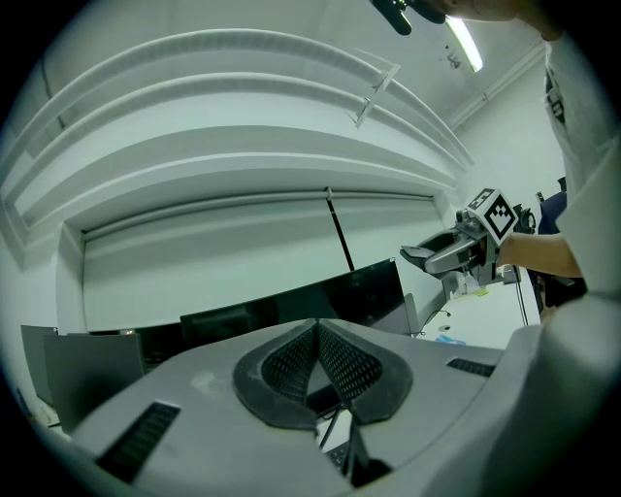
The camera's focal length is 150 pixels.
1. From where this photo was taken, how far away is point (433,318) in m? Answer in a sentence.
From the look of it, point (433,318) is 0.682 m from the camera.
2. Which object has the greater depth, point (313,147) or point (252,145)? Answer in a sentence.
Of point (313,147) and point (252,145), the camera is farther from point (313,147).
3. Which is nearer in depth, point (380,182) or point (197,170)? Answer in a sentence.
Between point (197,170) and point (380,182), the nearer to the camera turns out to be point (197,170).
